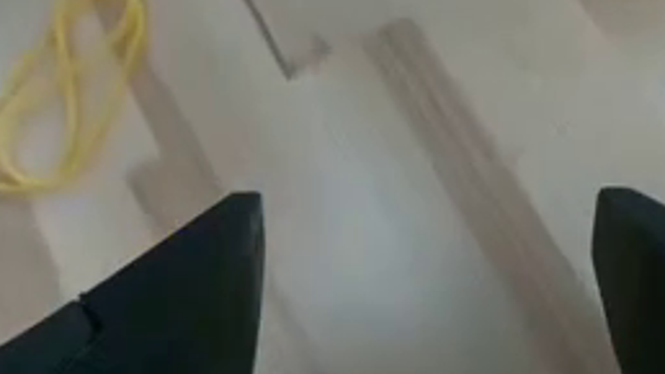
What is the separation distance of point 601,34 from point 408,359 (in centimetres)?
10.8

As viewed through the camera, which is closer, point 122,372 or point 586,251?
point 122,372

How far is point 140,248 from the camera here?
0.830 ft

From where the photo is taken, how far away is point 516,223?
236mm

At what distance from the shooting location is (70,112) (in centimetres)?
26.4

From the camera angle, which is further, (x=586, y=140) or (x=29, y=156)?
(x=29, y=156)

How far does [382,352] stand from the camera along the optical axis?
0.237 metres

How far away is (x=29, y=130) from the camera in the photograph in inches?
10.44

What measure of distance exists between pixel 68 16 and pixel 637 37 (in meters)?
0.177

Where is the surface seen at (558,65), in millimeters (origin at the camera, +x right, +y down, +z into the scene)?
(66, -36, 241)

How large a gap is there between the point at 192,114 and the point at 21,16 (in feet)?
0.225

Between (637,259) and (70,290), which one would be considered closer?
(637,259)

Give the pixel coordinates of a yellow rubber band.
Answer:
[60, 81]

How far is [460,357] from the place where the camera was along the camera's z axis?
0.764 feet

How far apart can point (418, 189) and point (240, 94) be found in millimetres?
61

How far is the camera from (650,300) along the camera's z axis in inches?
3.59

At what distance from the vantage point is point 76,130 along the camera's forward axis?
0.862 ft

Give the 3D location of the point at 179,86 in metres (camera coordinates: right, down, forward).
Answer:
(-0.047, -0.031, 0.260)
